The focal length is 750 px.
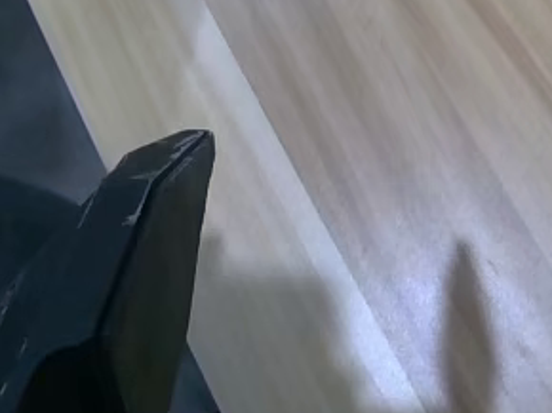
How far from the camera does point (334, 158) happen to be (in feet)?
0.805

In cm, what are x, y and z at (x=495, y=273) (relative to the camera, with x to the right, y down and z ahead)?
(6.9, 2.1, 23.5)

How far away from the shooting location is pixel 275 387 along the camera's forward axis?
9.21 inches

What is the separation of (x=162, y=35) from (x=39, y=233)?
19.9 centimetres

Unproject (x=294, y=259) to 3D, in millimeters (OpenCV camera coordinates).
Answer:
(6, 16, 241)

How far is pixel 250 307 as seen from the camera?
0.239 meters

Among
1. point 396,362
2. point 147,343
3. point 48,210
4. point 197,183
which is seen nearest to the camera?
point 147,343

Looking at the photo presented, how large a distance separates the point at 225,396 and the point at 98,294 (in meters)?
0.155

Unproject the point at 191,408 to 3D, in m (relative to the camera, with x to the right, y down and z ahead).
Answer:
(-0.083, 0.202, 0.812)

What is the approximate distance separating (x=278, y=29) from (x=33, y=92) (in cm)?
70.5

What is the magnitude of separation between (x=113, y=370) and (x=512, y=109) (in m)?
0.192

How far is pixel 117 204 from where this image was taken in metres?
0.101

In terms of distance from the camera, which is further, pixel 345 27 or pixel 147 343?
pixel 345 27

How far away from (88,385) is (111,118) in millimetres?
178

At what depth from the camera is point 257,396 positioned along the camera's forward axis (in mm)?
234

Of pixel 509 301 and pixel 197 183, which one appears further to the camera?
pixel 509 301

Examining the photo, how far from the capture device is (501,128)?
243 mm

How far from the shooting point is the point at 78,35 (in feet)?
0.851

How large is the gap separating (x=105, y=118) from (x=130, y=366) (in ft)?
0.571

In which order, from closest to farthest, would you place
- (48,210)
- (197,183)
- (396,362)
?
1. (197,183)
2. (396,362)
3. (48,210)

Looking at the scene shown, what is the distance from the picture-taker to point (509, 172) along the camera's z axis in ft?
0.788

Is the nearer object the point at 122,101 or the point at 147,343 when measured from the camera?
the point at 147,343

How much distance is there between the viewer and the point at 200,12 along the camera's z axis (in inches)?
10.16
